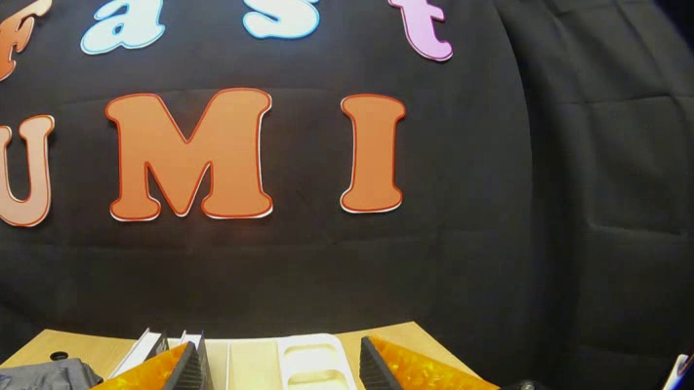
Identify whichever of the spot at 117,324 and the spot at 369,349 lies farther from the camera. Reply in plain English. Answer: That would be the spot at 117,324.
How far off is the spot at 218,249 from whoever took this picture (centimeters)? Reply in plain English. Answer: About 60.1 centimeters from the camera.
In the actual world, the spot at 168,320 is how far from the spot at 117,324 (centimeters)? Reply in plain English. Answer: Approximately 14.6 centimeters.
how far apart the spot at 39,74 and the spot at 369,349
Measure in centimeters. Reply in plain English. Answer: Close to 89.4 centimeters.
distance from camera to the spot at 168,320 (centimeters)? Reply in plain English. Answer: Somewhere near 59.2 centimeters.
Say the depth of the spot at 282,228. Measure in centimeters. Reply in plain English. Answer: 63.7 centimeters, roughly.
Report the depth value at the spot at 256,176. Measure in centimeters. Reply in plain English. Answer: Looks like 60.3 centimeters.
